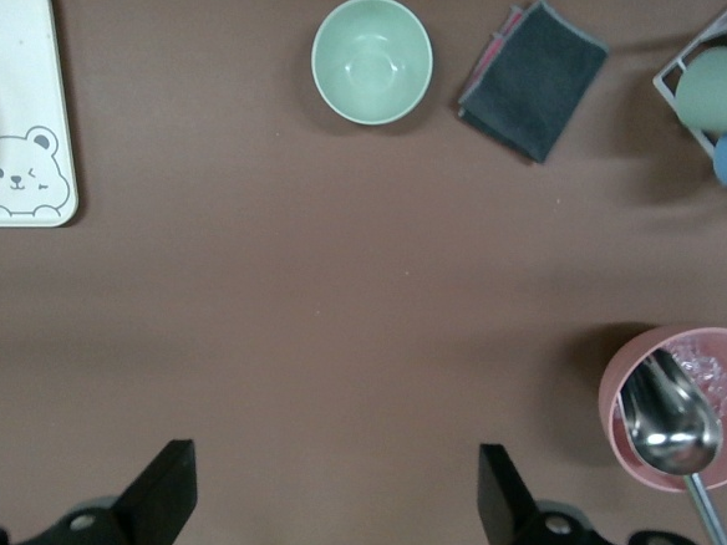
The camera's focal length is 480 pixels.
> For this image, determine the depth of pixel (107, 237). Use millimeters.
Maybe 570 mm.
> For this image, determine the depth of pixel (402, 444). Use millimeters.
Maybe 622 mm.
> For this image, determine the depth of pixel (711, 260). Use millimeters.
Maybe 569 mm.
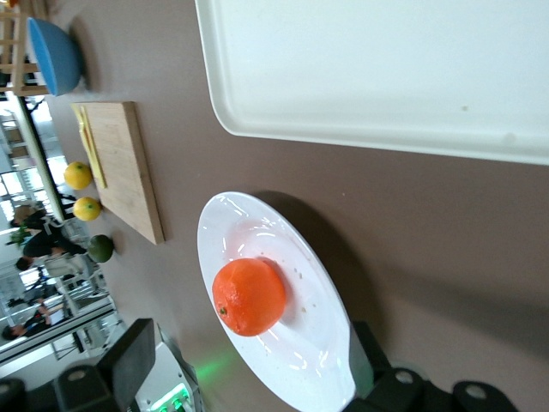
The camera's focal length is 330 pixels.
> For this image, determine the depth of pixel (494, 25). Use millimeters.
Maybe 140 mm.
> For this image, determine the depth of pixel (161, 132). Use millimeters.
Maybe 442 mm.
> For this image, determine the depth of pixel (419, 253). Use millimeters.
Maybe 206 mm.
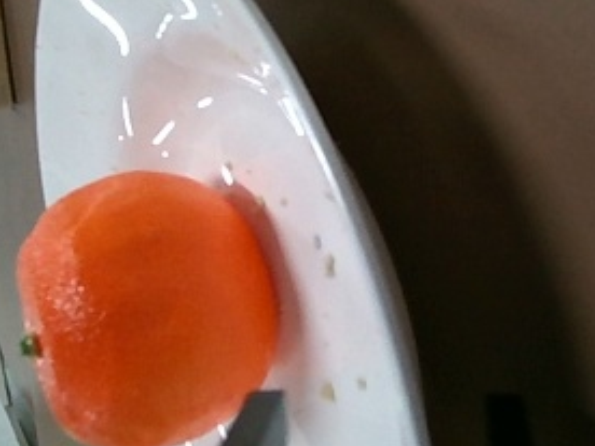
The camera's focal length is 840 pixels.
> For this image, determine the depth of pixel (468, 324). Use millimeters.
Maybe 169 mm.
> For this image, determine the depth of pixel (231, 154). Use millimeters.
Maybe 232 mm.
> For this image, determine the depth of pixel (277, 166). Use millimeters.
Maybe 212 mm.
